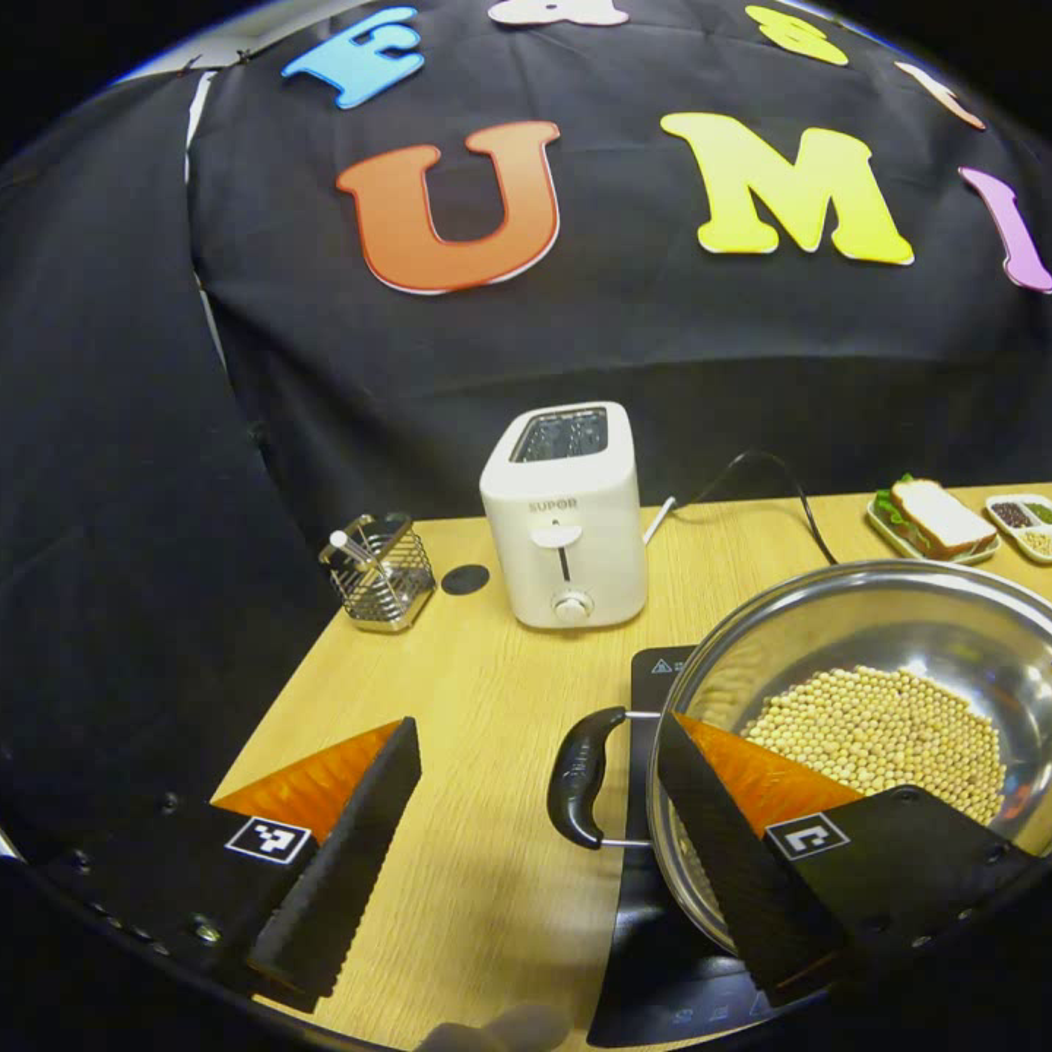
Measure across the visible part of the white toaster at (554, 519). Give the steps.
True size ≈ 10.7 cm
Edges: (489, 527), (640, 509)
Size in the image = √((640 - 489)² + (527 - 509)²) = 152 px
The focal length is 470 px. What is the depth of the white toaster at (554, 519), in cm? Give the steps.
Depth = focal length × true size / size in the image = 470 × 10.7 / 152 = 33.1 cm
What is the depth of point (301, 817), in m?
0.078
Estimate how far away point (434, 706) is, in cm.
32.2
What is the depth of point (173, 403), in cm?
43.9
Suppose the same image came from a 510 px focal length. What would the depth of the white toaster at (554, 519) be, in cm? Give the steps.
Depth = focal length × true size / size in the image = 510 × 10.7 / 152 = 35.9 cm
